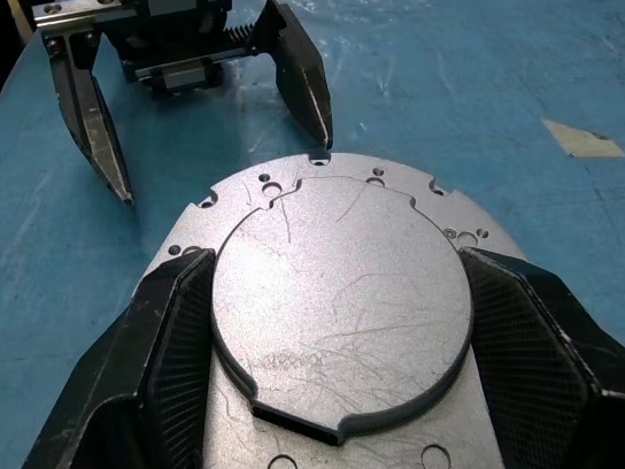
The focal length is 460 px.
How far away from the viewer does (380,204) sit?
4.20 inches

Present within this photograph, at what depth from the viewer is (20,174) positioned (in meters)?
0.196

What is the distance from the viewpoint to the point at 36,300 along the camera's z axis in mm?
153

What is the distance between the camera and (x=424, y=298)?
0.092 m

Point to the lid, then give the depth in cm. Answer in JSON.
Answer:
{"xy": [339, 301], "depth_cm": 9.1}

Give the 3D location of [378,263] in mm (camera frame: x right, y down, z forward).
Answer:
(14, 6, 97)

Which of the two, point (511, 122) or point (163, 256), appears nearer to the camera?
point (163, 256)

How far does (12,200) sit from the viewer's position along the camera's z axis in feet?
0.608

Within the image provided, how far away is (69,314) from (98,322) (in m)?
0.012

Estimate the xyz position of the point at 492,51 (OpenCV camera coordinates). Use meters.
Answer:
(0.106, -0.108, 0.269)

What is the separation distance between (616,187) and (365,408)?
0.169m

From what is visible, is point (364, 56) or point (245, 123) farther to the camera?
point (364, 56)

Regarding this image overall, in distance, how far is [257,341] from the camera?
85 mm

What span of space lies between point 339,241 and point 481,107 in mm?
167

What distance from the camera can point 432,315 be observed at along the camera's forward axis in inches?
3.53

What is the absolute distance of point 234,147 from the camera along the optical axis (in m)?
0.205

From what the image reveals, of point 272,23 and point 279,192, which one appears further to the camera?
point 272,23

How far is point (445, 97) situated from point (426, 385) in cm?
19.0
